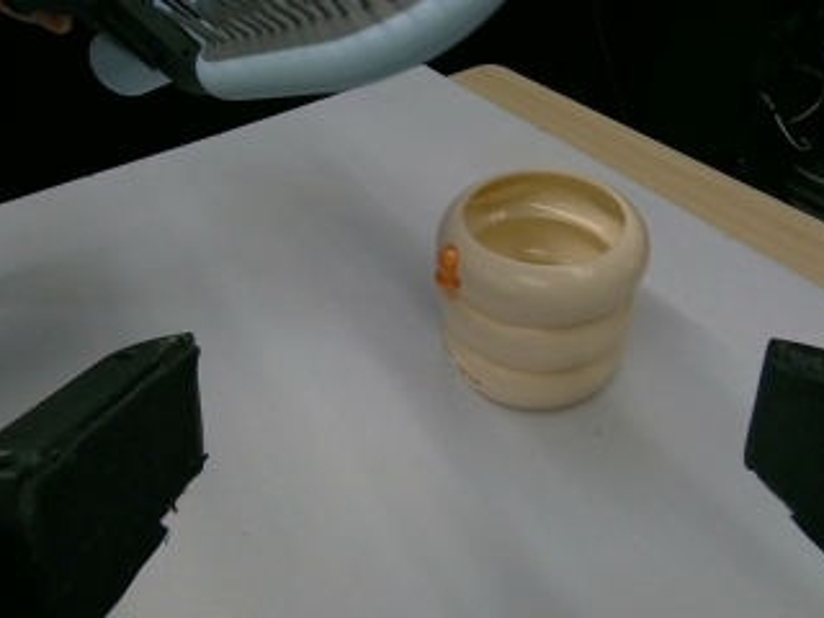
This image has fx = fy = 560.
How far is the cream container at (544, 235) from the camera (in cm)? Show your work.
True size ≈ 12.6 cm
Edges: (542, 171), (542, 408)
Apparent size = 408 - 171 = 237 px
Depth = focal length * true size / apparent size = 560 * 12.6 / 237 = 29.8 cm
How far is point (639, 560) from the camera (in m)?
0.248
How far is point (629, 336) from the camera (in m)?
0.341
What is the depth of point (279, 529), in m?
0.272
